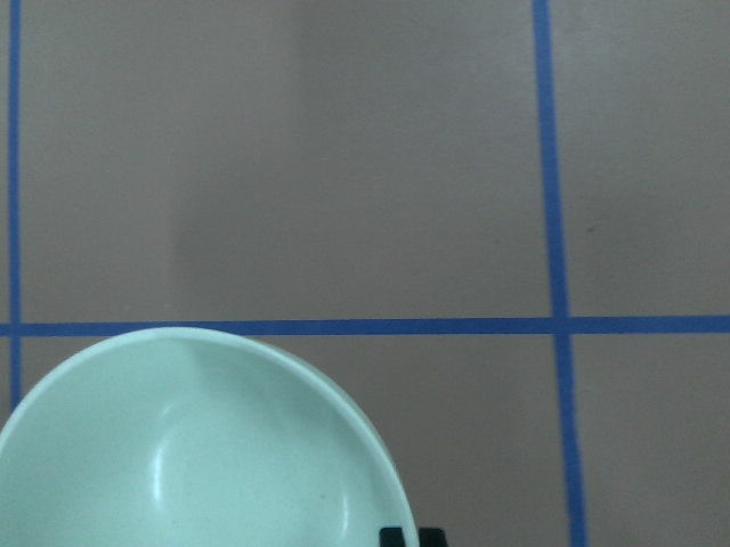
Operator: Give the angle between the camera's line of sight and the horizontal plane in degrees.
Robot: 76°
